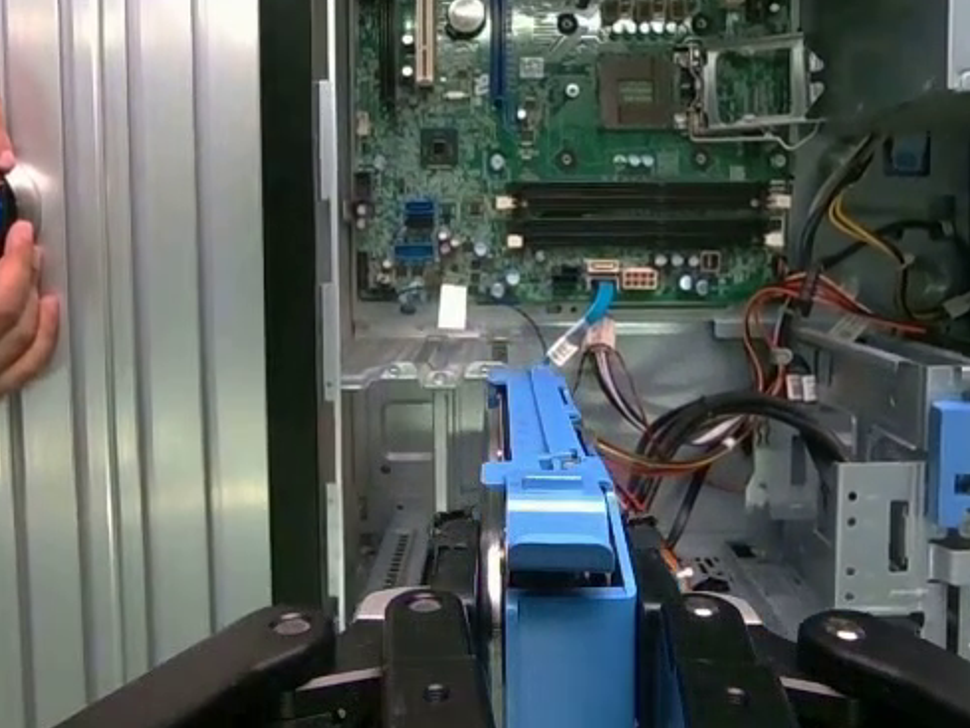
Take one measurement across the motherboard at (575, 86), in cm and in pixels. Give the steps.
True span ≈ 24.6 cm
Edges: (354, 86), (808, 86)
Apparent span = 808 - 354 = 454 px
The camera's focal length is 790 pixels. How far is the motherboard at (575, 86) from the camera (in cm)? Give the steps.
Distance from the camera = focal length × true span / apparent span = 790 × 24.6 / 454 = 42.8 cm
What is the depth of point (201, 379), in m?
0.466
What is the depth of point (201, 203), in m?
0.463
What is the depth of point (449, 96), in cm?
43.7
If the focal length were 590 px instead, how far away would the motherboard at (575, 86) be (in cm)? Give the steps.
Distance from the camera = focal length × true span / apparent span = 590 × 24.6 / 454 = 32.0 cm
